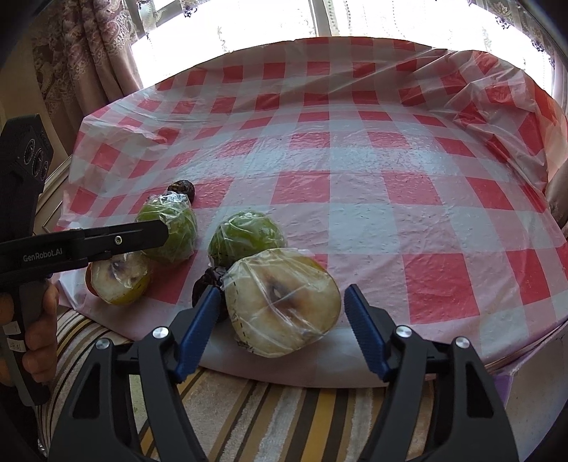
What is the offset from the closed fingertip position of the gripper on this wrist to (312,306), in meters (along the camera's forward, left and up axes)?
(-0.018, -0.014, -0.002)

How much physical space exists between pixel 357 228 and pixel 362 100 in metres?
0.39

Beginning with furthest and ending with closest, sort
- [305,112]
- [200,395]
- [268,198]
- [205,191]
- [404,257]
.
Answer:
[305,112], [205,191], [268,198], [404,257], [200,395]

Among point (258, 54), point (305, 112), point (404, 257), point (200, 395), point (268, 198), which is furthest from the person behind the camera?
point (258, 54)

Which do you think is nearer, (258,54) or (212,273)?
(212,273)

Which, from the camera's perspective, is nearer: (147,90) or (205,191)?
(205,191)

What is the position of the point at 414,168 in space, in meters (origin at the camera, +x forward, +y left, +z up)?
(0.210, -0.149, 0.074)

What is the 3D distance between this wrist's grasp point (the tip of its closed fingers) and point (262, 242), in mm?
38

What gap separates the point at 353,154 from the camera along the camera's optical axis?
24.6 centimetres

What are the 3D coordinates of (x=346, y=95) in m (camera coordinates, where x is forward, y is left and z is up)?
(0.411, -0.145, 0.316)

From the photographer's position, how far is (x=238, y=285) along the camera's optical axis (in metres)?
0.11

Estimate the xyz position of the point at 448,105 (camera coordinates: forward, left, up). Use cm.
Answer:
(28.9, -33.6, 26.1)

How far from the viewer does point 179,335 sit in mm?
73

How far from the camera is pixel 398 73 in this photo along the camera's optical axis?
34.7cm

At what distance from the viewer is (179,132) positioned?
1.428ft

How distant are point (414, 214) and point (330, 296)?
0.12 m

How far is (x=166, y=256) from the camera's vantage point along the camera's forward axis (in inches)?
6.31

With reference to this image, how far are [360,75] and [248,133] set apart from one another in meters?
0.31

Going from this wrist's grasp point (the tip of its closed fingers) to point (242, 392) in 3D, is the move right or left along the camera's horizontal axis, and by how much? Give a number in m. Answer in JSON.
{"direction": "left", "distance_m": 0.025}

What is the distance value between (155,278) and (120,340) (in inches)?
2.70

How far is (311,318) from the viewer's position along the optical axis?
108 mm

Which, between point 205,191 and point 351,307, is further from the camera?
point 205,191

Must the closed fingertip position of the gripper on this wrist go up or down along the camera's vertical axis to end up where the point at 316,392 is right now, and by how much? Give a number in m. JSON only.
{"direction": "down", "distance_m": 0.057}

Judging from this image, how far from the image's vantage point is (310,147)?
0.899 feet

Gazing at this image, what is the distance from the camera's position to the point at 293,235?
17.8 cm

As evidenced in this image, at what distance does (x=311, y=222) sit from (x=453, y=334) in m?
0.14

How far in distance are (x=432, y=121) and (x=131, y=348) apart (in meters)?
0.49
